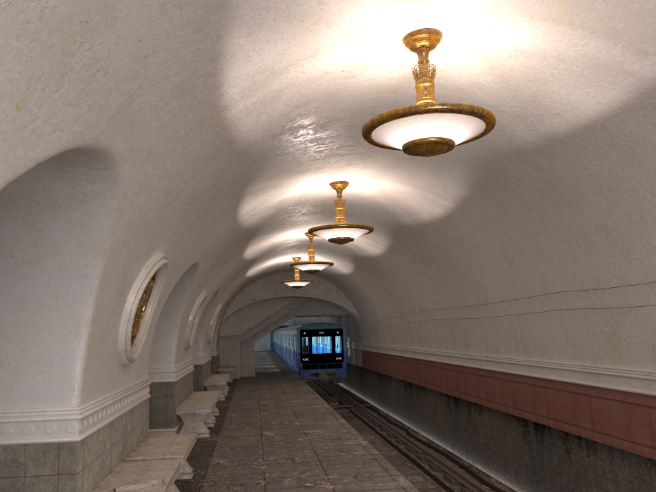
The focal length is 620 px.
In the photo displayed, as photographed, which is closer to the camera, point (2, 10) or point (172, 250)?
point (2, 10)

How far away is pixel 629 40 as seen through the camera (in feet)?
14.5

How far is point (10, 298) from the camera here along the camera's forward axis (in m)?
4.76

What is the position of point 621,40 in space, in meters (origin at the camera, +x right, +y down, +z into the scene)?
(2.08, -1.46, 4.47)

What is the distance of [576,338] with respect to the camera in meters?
8.19

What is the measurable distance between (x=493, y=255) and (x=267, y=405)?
25.9ft

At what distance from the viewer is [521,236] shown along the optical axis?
8.47 metres

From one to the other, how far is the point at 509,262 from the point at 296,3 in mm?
6399

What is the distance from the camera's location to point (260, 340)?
6064 centimetres

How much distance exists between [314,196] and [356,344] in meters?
16.1

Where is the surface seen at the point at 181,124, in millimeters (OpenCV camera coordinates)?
(-1050, -866, 4441)

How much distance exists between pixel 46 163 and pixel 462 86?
370 cm

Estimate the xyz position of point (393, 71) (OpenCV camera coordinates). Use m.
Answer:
(0.57, -1.54, 5.51)

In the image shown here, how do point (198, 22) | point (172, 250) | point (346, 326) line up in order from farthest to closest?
1. point (346, 326)
2. point (172, 250)
3. point (198, 22)

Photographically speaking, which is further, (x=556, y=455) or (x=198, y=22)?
(x=556, y=455)

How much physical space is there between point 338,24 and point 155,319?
499 cm

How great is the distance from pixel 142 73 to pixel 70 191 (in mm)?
1287

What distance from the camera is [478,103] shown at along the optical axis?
6082mm

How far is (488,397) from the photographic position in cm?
1142

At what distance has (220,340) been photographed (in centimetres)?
2475

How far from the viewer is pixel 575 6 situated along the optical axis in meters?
4.28

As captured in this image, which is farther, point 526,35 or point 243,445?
point 243,445

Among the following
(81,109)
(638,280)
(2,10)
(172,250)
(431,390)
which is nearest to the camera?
(2,10)
